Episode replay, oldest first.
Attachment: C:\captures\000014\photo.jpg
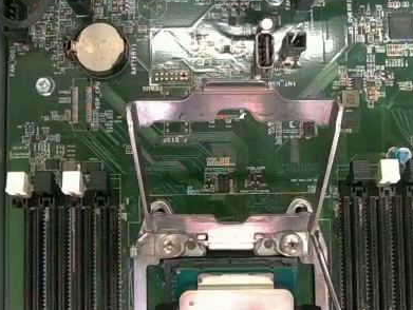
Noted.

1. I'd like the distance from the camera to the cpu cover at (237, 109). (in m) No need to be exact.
0.17 m
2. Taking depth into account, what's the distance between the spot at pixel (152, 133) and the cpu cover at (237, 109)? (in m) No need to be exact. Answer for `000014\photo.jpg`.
0.04 m
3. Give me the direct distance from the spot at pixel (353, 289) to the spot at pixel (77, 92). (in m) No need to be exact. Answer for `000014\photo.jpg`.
0.13 m
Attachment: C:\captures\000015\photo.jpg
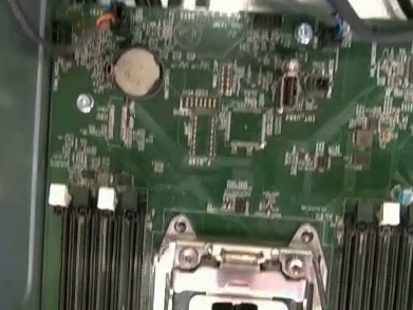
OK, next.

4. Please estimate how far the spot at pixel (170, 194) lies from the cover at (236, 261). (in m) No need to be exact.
0.04 m
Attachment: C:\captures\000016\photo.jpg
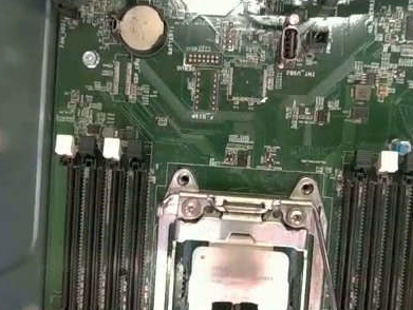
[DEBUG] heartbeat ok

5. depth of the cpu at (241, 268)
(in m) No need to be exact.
0.18 m
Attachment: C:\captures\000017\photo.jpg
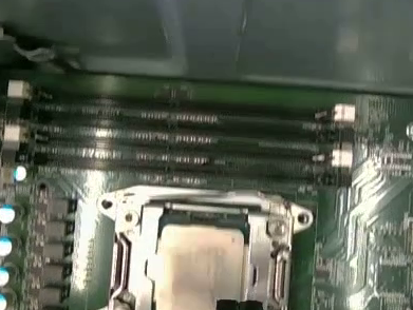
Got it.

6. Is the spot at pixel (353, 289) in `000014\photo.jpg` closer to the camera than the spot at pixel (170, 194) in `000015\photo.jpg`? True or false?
true
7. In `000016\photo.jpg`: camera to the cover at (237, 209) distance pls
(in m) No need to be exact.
0.18 m
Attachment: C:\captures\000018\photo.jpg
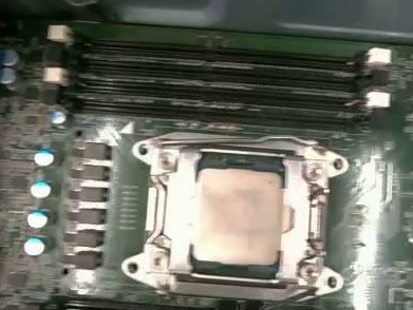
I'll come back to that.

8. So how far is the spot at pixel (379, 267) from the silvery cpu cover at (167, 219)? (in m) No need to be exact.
0.10 m
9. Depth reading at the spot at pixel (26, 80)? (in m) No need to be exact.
0.21 m
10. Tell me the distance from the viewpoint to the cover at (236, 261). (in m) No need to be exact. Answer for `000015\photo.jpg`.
0.18 m
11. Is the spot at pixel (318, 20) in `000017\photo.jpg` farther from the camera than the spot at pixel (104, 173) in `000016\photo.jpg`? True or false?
false
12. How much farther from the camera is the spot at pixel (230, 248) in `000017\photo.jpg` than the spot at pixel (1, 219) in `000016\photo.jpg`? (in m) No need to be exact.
0.03 m
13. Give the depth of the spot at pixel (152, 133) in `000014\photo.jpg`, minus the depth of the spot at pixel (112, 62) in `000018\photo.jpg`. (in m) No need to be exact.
-0.03 m
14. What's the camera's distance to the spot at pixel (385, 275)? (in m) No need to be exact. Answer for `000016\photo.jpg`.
0.18 m
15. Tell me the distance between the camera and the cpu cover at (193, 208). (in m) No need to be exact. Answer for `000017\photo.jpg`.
0.20 m
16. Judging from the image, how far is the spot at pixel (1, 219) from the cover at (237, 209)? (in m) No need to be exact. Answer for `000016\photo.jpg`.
0.10 m
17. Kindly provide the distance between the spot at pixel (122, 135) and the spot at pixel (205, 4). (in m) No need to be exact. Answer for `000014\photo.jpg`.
0.06 m
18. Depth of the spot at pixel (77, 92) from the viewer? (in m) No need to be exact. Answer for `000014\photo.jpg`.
0.17 m
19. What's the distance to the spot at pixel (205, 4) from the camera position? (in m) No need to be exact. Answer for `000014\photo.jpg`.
0.17 m
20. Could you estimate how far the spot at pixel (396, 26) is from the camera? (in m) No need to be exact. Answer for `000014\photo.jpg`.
0.17 m
